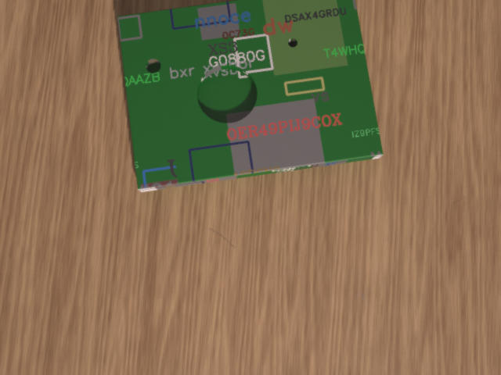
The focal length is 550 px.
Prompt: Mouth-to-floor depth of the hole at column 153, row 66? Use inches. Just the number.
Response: 0.2

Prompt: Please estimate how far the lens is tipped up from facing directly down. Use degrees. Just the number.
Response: 8

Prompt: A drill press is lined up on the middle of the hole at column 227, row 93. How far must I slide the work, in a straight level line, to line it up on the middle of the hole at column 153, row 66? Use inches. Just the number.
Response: 1.4

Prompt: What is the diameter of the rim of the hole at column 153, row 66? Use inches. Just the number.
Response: 0.3

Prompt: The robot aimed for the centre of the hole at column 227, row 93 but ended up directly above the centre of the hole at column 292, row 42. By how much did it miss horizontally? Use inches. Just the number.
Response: 1.5

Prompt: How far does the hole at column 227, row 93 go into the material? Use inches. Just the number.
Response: 0.2

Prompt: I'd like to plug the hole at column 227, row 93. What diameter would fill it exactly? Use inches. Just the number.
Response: 1.1

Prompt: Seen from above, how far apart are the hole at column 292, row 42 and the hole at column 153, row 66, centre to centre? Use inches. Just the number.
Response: 2.5

